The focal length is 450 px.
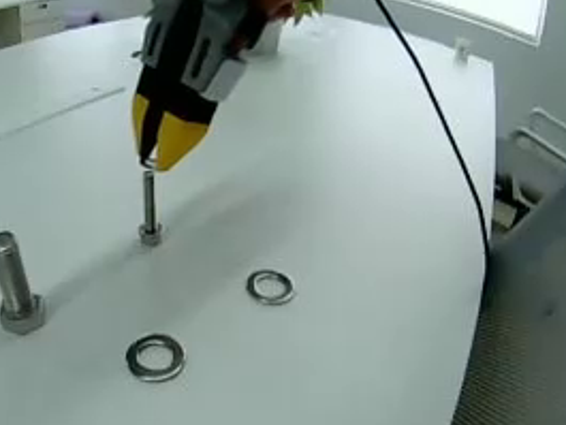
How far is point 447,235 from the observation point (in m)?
0.441

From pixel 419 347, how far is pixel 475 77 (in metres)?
1.241

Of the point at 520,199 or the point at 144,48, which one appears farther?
the point at 520,199

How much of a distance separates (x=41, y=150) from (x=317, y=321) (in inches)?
14.87

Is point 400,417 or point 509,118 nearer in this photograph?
point 400,417

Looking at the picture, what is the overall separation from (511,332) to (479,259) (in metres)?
0.108

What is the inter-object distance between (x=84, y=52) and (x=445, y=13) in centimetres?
226.6

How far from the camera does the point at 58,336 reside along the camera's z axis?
24.9cm

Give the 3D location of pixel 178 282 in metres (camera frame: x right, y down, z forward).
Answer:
(-0.074, 0.050, 0.312)

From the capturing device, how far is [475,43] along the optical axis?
242.9 centimetres

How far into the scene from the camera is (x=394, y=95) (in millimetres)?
887

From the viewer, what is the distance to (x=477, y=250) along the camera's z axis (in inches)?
16.93

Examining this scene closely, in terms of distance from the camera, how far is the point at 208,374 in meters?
0.249

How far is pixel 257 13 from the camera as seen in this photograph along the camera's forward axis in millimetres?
257

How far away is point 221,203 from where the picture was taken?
1.361 feet

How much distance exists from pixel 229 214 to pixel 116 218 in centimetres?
10.0

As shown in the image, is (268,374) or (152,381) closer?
(152,381)

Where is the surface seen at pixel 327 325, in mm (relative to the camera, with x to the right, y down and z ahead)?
(32, 75, 302)

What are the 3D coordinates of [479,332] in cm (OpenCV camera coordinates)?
(16.3, 8.7, 33.2)

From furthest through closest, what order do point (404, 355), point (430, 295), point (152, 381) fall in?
point (430, 295) → point (404, 355) → point (152, 381)

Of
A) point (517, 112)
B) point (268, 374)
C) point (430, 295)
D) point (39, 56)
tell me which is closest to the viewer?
point (268, 374)

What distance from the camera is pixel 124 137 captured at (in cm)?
52.4

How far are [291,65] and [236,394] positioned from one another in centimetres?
84.5
